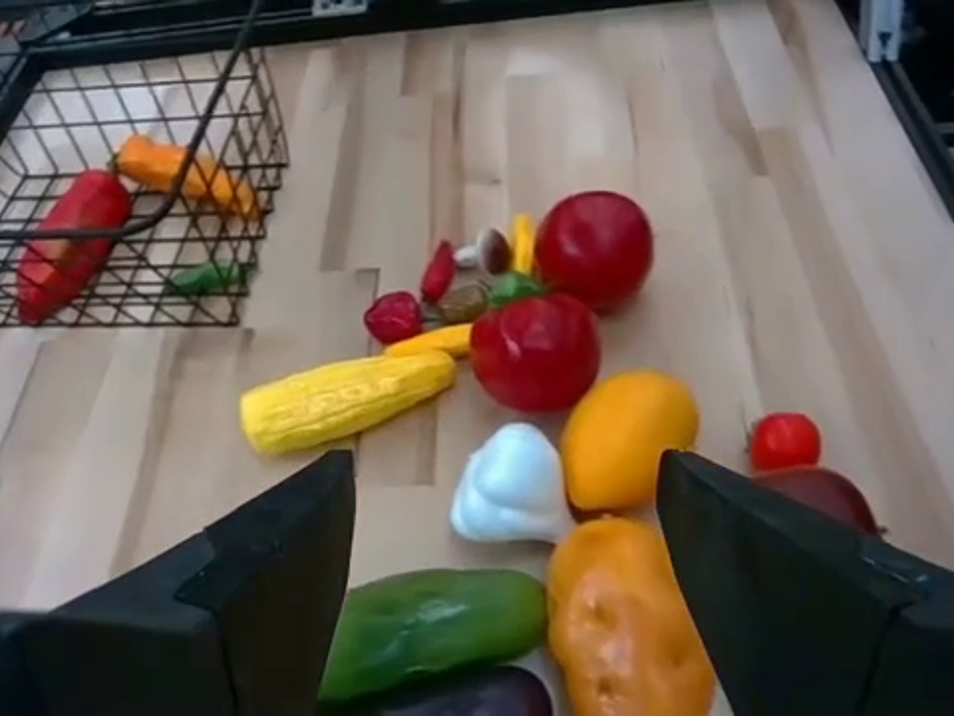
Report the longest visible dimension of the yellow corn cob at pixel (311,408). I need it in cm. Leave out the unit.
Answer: 12
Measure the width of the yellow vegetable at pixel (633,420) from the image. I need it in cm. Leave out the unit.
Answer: 6
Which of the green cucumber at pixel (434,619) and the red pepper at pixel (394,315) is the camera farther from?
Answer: red pepper
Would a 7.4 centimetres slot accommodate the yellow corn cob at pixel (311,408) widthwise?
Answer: yes
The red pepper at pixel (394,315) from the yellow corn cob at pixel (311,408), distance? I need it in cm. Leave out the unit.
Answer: 8
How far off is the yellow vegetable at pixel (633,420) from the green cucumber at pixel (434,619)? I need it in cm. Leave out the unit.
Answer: 12
